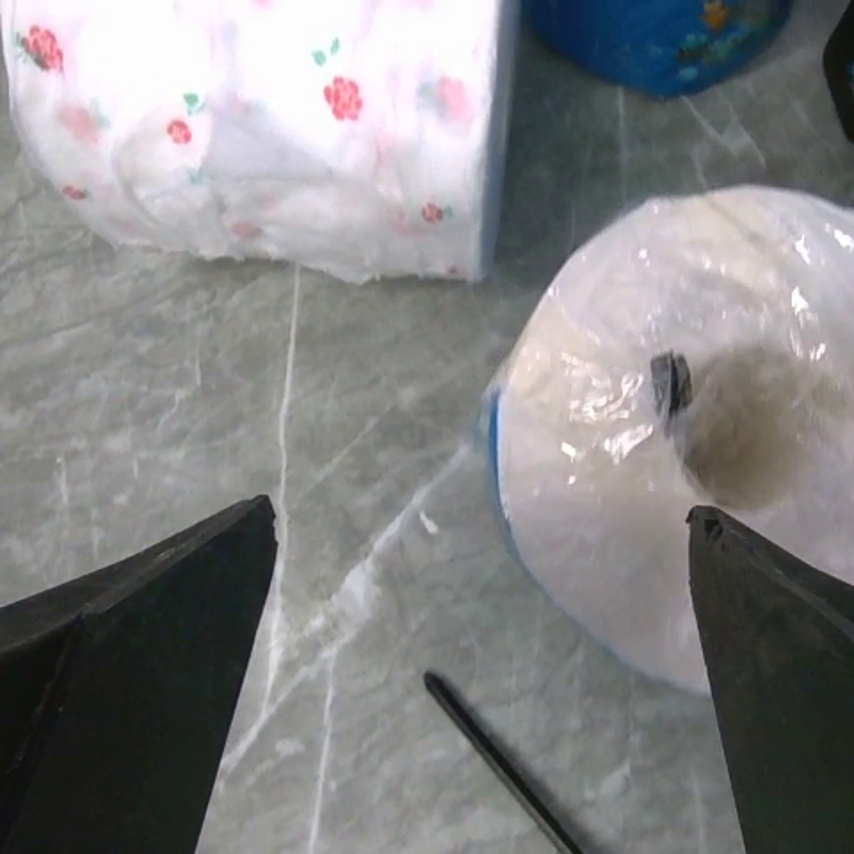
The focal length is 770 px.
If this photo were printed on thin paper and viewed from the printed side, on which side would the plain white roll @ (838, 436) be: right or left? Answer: right
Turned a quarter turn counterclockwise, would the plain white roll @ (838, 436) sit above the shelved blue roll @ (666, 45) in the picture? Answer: yes
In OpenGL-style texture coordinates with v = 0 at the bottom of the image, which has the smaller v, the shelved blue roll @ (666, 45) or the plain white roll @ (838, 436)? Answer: the plain white roll
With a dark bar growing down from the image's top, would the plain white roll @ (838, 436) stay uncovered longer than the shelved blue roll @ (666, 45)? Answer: yes
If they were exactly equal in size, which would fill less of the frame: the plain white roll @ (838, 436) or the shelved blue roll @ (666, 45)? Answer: the shelved blue roll
